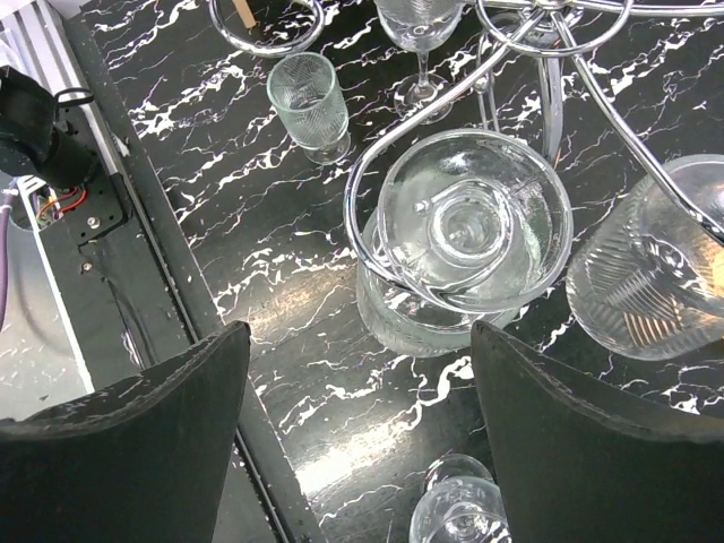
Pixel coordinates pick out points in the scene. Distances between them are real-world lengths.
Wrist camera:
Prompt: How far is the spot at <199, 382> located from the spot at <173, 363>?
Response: 0.9 cm

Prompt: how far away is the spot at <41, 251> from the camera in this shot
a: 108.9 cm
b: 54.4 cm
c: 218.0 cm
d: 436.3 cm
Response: b

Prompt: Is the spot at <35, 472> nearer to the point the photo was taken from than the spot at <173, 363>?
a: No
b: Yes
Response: b

